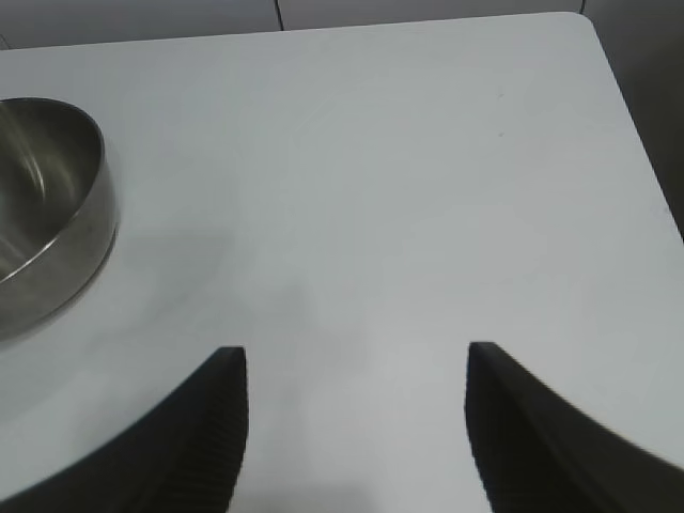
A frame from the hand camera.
- depth from camera for the surface at [238, 46]
(Unit: millimetres)
- 598 millimetres
- Estimate depth: the surface at [591, 328]. (Unit: millimetres)
- 352 millimetres
- So how far away from us is the surface at [414, 251] in this picture, in millimetres?
- 400 millimetres
- Along the viewing direction, how far away is the surface at [58, 135], in millimetres?
- 422 millimetres
- is the surface at [260, 367] closer than 700 millimetres to the camera
Return a boolean.
- true
- Distance of the surface at [140, 156] from the lens, in millimetres?
- 484 millimetres
- Guess how far the surface at [589, 165] is from the lens. (Unit: millimetres)
- 450 millimetres
- What is the true 3D distance from the surface at [238, 46] to the surface at [140, 156], in millimetres?
- 190 millimetres
